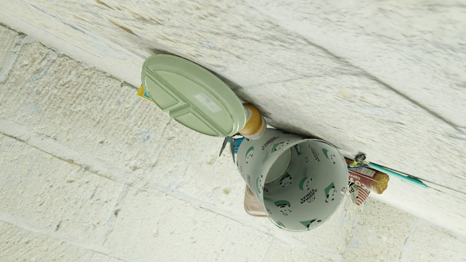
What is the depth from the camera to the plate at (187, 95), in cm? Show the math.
Edges: (143, 63), (242, 128)
Real size across the line of sight ≈ 23.2 cm
Size in pixels = √((242 − 143)² + (128 − 63)²) = 118 px
Focal length ≈ 330 px
Depth = focal length × real size ÷ size in pixels = 330 × 23.2 ÷ 118 = 64.9 cm
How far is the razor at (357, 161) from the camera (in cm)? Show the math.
Edges: (347, 166), (365, 166)
Real size across the line of sight ≈ 4.1 cm
Size in pixels = 365 − 347 = 18 px
Depth = focal length × real size ÷ size in pixels = 330 × 4.1 ÷ 18 = 75.2 cm
